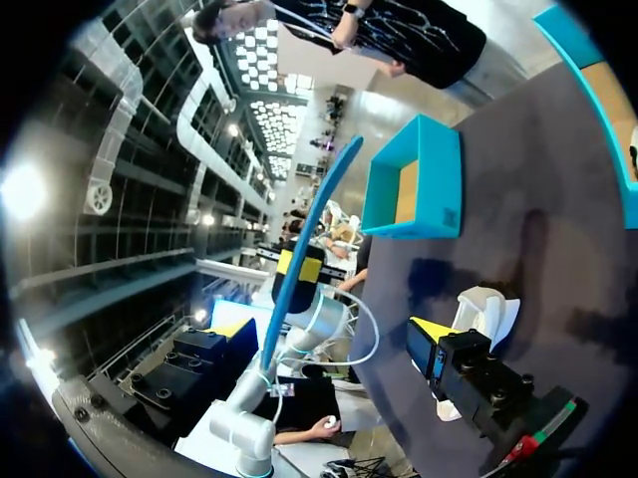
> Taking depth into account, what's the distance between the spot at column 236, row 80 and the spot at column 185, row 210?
455.8 centimetres
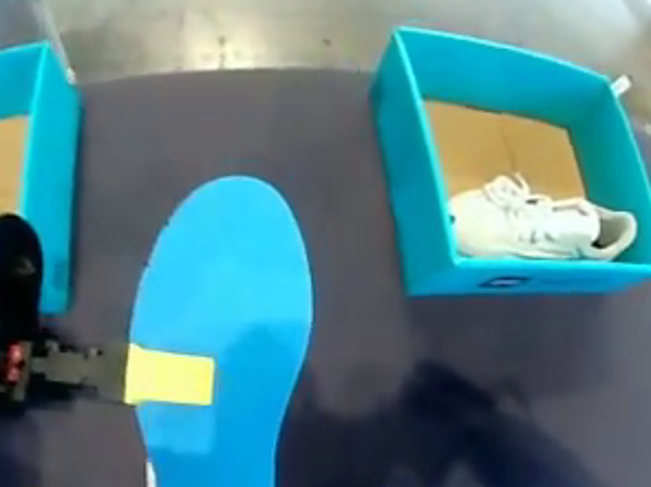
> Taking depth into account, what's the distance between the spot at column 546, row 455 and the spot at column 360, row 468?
27.8 centimetres
